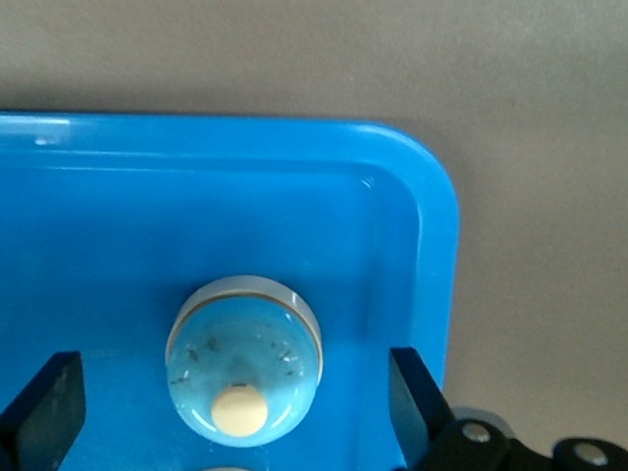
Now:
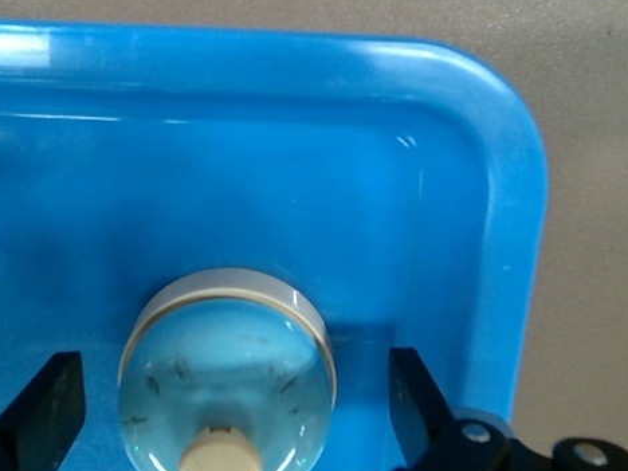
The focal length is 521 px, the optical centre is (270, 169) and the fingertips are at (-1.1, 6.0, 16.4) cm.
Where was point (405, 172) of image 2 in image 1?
[366, 205]
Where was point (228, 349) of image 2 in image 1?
[244, 331]
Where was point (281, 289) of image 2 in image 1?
[279, 289]
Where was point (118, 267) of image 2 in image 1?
[163, 275]
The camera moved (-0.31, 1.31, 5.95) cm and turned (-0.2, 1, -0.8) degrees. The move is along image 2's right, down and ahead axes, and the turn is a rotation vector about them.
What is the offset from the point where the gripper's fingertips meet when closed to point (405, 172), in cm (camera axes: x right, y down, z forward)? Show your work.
Match in image 1: (366, 205)
Lens distortion: small
Corrected for the turn = (366, 205) rotated by (0.2, -1, 0.8) degrees = (356, 204)
Disparity in x = 356 - 405 = -49 px
Pixels from centre = 356 - 270 = 86 px
Depth = (focal length * move right - pixels from centre * move ahead) / disparity = (521 * (-0.31) - 86 * 5.95) / (-49) = (-161.51 - 511.7) / (-49) = -673.21 / (-49) = 13.7 cm
Right of the camera = (x - centre x) * depth / focal length = (405 - 270) * 13.7 / 521 = 3.5 cm
Down from the camera = (y - centre y) * depth / focal length = (172 - 169) * 13.7 / 521 = 0.1 cm
From the fingertips = (right, down, depth) - fingertips = (3.5, 0.1, 13.7) - (-1.1, 6.0, 16.4) = (4.6, -5.9, -2.7) cm
Between the fingers? no
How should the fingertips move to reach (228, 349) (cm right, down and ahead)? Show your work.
Match in image 1: (244, 331)
Lens distortion: small
Corrected for the turn = (244, 331) rotated by (0.2, -1, 0.8) degrees = (233, 329)
Disparity in y = 329 - 349 = -20 px
Pixels from centre = 329 - 169 = 160 px
Depth = (focal length * move down - pixels from centre * move ahead) / disparity = (521 * 1.31 - 160 * 5.95) / (-20) = (682.51 - 952) / (-20) = -269.49 / (-20) = 13.5 cm
Right of the camera = (x - centre x) * depth / focal length = (228 - 270) * 13.5 / 521 = -1.1 cm
Down from the camera = (y - centre y) * depth / focal length = (349 - 169) * 13.5 / 521 = 4.7 cm
From the fingertips = (right, down, depth) - fingertips = (-1.1, 4.7, 13.5) - (-1.1, 6.0, 16.4) = (0.0, -1.3, -2.9) cm
Between the fingers? maybe
